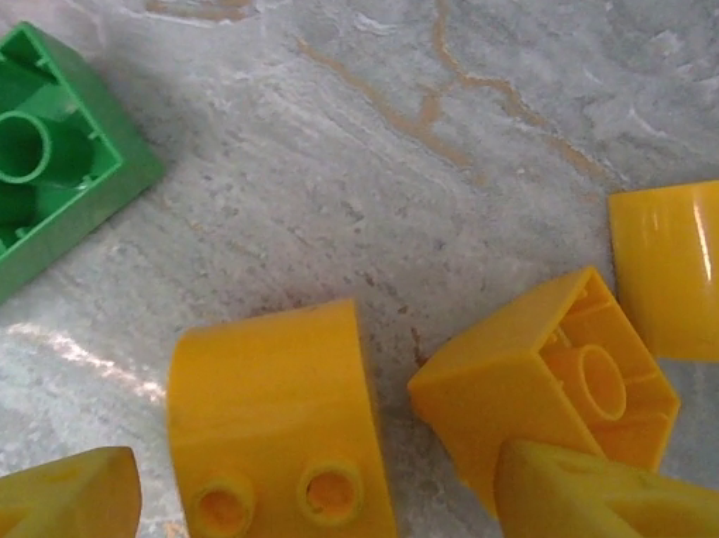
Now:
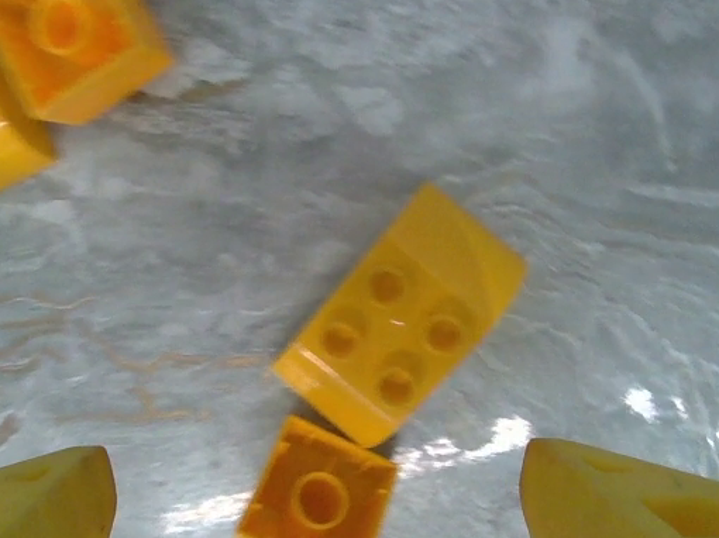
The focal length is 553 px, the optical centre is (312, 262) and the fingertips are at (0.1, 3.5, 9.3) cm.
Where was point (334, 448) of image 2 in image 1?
[626, 334]
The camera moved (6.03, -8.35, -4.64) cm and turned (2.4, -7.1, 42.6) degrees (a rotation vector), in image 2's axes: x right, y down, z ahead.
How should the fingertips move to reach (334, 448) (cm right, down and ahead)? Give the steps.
In image 1: (626, 334)
Lens distortion: small
With the camera's turn undone = (626, 334) rotated by (-2.4, 7.1, -42.6) degrees = (688, 86)
Shift in y = 86 − 448 = -362 px
Pixels from centre = 86 − 262 = -176 px
Depth = (focal length × move down − pixels from centre × move ahead) / shift = (553 × (-8.35) − (-176) × (-4.64)) / (-362) = (-4617.55 − 816.64) / (-362) = -5434.19 / (-362) = 15.0 cm
Right of the camera = (x − centre x) × depth / focal length = (334 − 312) × 15.0 / 553 = 0.6 cm
Down from the camera = (y − centre y) × depth / focal length = (448 − 262) × 15.0 / 553 = 5.0 cm
Offset = (right, down, depth) − fingertips = (0.6, 5.0, 15.0) − (0.1, 3.5, 9.3) = (0.5, 1.5, 5.7) cm
Between the fingers? no
